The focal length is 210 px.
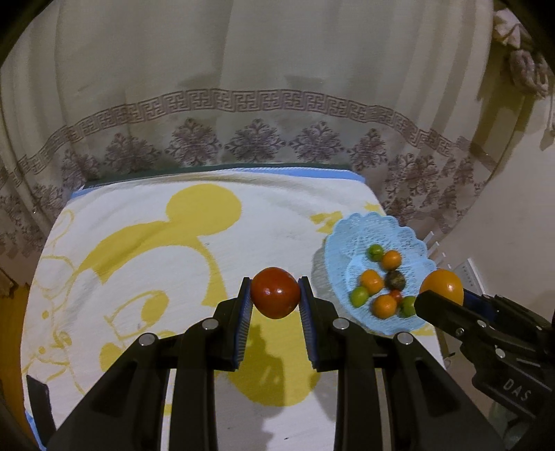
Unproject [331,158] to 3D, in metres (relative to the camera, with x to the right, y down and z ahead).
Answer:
(0.153, -0.193, 0.547)

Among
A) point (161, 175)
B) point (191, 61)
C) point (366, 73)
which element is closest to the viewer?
point (191, 61)

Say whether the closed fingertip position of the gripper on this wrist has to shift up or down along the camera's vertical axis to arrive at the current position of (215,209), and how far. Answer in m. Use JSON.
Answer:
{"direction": "up", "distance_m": 0.072}

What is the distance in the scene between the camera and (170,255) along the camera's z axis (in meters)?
0.322

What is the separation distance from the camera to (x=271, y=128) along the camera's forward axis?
17.78 inches

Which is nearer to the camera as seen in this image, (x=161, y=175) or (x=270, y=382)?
(x=270, y=382)

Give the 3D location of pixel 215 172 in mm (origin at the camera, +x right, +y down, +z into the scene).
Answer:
(-129, -123, 440)

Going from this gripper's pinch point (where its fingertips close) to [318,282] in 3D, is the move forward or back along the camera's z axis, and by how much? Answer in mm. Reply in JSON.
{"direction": "forward", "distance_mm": 191}

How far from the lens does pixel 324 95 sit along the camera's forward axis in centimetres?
39.8

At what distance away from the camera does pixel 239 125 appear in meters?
0.425

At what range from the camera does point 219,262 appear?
32.9 centimetres

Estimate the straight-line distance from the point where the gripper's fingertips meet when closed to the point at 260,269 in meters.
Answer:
0.202

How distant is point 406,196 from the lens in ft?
1.888

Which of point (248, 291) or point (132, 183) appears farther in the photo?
point (132, 183)

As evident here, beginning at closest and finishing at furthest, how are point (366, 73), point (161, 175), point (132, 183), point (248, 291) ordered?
point (248, 291) < point (366, 73) < point (132, 183) < point (161, 175)

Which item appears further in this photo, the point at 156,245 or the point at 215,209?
the point at 215,209

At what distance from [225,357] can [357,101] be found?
52.2 cm

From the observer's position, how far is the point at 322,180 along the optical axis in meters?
0.470

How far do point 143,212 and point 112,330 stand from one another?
0.774ft

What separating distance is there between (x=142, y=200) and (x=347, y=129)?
50.1cm

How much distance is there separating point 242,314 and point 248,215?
313 millimetres

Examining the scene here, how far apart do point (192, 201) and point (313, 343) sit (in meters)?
0.388

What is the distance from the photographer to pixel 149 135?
38.7cm

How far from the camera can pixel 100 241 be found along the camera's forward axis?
0.305 meters

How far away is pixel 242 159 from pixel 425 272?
0.478 m

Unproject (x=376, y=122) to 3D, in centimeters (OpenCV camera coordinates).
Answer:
(26.2, -27.7, 46.0)

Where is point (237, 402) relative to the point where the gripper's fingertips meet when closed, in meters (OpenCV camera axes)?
(-0.049, 0.187, 0.072)
